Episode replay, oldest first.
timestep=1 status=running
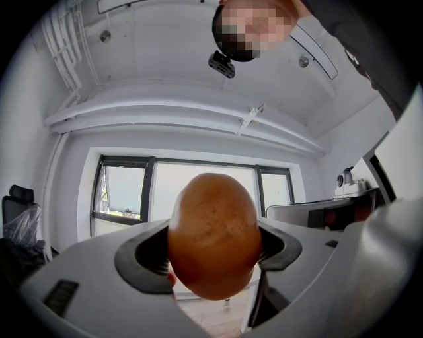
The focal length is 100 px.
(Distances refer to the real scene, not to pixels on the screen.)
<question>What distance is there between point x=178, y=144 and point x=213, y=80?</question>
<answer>1074 millimeters</answer>
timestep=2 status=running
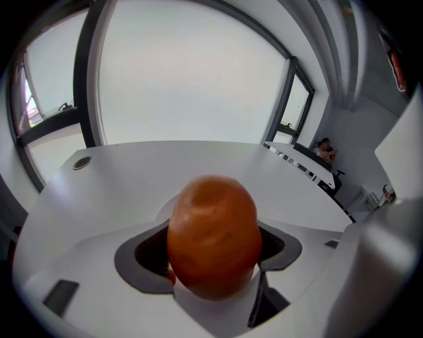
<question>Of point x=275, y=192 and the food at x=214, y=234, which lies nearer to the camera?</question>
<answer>the food at x=214, y=234</answer>
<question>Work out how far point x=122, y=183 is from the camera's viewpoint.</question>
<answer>167 millimeters</answer>
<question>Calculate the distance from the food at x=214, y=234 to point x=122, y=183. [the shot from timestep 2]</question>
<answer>217 millimeters</answer>
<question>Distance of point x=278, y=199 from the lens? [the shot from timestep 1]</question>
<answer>1632 millimeters</answer>
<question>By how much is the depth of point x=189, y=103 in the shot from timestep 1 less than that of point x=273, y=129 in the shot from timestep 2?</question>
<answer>306 millimeters</answer>
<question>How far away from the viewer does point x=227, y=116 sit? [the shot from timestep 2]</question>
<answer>792 millimeters</answer>
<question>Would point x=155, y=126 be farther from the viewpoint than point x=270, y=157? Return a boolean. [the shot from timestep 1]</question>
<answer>false</answer>
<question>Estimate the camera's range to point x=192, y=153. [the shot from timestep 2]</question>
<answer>309 millimeters</answer>
